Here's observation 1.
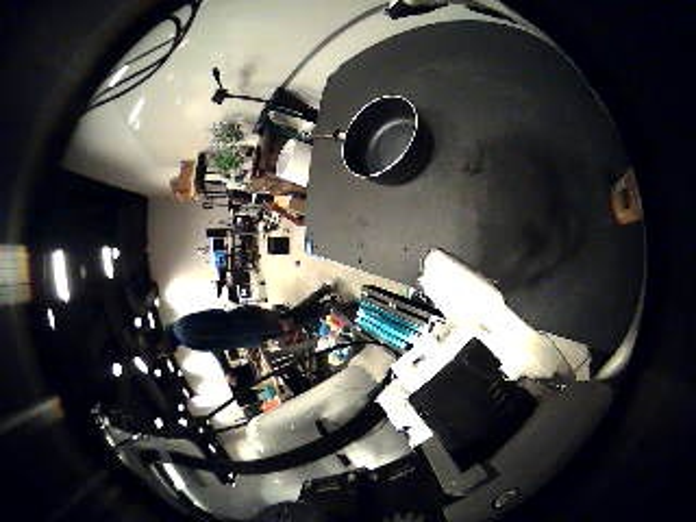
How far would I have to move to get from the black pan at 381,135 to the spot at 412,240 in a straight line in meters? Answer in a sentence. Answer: The straight-line distance between the black pan at 381,135 and the spot at 412,240 is 0.288 metres.
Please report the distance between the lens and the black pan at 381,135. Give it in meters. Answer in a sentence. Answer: Seen from the camera, the black pan at 381,135 lies at a depth of 0.372 metres.
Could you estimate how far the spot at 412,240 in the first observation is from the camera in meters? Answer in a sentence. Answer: Relative to the camera, the spot at 412,240 in the first observation sits at a depth of 0.340 metres.
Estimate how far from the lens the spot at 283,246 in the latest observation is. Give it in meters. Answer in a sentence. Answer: Measured from the camera, the spot at 283,246 in the latest observation is 2.839 metres away.
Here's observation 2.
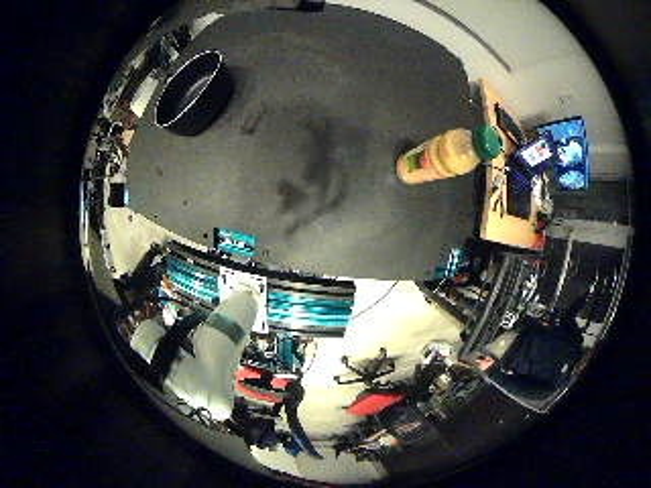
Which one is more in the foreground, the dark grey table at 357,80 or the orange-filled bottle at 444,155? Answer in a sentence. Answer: Comparing the dark grey table at 357,80 and the orange-filled bottle at 444,155, the smaller distance from the camera belongs to the orange-filled bottle.
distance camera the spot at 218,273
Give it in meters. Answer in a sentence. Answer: In this image, the depth of the spot at 218,273 is roughly 0.314 metres.
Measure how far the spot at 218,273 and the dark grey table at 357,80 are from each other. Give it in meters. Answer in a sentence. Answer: The Euclidean distance from the spot at 218,273 to the dark grey table at 357,80 measures 0.608 metres.
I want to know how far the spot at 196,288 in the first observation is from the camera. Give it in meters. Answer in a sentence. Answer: The depth of the spot at 196,288 in the first observation is 4.292 metres.
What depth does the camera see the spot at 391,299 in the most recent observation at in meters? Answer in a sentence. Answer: The depth of the spot at 391,299 in the most recent observation is 1.165 metres.
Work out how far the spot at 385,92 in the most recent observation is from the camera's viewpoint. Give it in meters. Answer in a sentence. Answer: The distance from the camera to the spot at 385,92 in the most recent observation is 0.325 metres.
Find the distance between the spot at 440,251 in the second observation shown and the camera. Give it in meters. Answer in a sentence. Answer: In camera coordinates, the spot at 440,251 in the second observation shown has a depth of 0.349 metres.
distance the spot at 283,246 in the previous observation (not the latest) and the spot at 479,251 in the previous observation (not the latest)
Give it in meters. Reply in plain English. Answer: Straight-line distance, the spot at 283,246 in the previous observation (not the latest) to the spot at 479,251 in the previous observation (not the latest): 2.946 metres.
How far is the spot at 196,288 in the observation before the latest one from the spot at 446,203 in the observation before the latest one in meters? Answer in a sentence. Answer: distance from the spot at 196,288 in the observation before the latest one to the spot at 446,203 in the observation before the latest one is roughly 6.739 metres
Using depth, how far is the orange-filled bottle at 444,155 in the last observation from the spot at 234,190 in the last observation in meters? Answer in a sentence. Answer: Measured in 3D, the distance from the orange-filled bottle at 444,155 in the last observation to the spot at 234,190 in the last observation is 0.356 metres.
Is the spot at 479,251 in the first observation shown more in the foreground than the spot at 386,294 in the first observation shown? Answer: yes
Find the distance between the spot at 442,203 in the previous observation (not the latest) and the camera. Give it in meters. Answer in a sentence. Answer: The depth of the spot at 442,203 in the previous observation (not the latest) is 0.288 metres.
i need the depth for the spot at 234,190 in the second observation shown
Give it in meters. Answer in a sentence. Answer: The range from the camera to the spot at 234,190 in the second observation shown is 0.254 metres.
